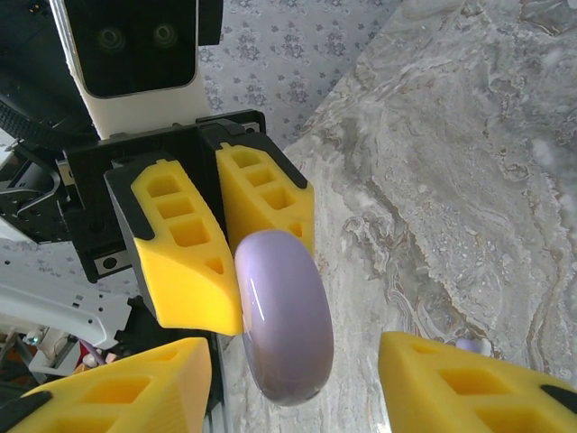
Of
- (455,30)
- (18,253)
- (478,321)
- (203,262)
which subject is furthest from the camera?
(18,253)

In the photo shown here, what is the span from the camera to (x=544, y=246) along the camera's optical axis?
26.8cm

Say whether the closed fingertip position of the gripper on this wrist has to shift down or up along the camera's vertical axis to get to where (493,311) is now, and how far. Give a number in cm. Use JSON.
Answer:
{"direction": "down", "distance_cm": 3.9}

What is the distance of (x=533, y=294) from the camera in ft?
0.847

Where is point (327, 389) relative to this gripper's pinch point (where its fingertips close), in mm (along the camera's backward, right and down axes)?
(-262, 37, 139)

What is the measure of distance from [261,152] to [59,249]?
0.693 metres

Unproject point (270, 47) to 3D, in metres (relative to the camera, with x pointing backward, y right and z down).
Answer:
(-0.660, -0.035, -0.319)

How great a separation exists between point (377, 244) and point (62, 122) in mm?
318

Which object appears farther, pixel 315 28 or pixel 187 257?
pixel 315 28

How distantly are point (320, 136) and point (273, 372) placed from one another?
0.565 meters

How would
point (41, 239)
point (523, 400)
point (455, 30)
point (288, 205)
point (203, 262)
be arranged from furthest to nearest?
point (455, 30) → point (41, 239) → point (288, 205) → point (203, 262) → point (523, 400)

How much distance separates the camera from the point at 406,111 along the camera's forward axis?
474 mm

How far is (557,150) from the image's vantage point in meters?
0.295

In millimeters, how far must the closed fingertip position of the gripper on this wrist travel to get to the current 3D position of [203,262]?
35

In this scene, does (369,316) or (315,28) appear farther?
(315,28)

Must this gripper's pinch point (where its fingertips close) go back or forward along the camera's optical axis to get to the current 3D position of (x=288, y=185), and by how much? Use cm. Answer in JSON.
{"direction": "forward", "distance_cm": 3.8}

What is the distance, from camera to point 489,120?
36.3cm

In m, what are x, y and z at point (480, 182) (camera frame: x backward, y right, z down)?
(-0.336, 0.183, -0.033)

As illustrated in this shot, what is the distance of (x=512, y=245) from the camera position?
0.286 metres

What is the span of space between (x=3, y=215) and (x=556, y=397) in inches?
11.35

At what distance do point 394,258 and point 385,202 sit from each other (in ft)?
0.258

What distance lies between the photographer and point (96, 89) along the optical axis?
0.408ft

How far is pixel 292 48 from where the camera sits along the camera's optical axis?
67.2cm

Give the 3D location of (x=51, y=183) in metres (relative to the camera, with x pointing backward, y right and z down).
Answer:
(-0.216, -0.147, -0.021)

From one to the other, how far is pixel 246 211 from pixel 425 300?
0.251 metres

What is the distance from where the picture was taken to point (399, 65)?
0.536m

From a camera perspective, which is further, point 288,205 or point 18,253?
point 18,253
